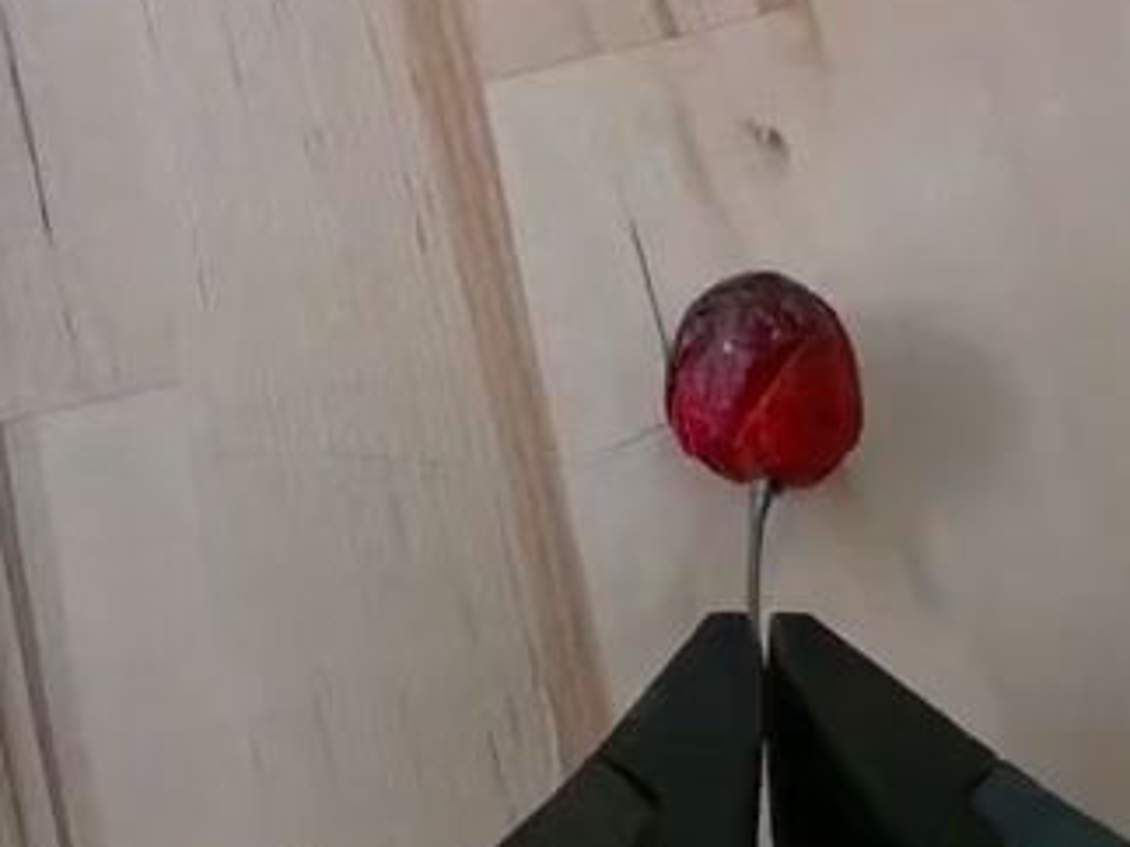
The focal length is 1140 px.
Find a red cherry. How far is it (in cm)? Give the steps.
Pixel: (764, 390)
Opposite edges: (764, 271), (764, 477)
Apparent span = 477 − 271 = 206 px
Actual span ≈ 2.3 cm
Depth = focal length × actual span ÷ apparent span = 1140 × 2.3 ÷ 206 = 12.7 cm
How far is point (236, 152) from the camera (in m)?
0.144
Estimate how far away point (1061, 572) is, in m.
0.131
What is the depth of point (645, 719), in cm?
8.1
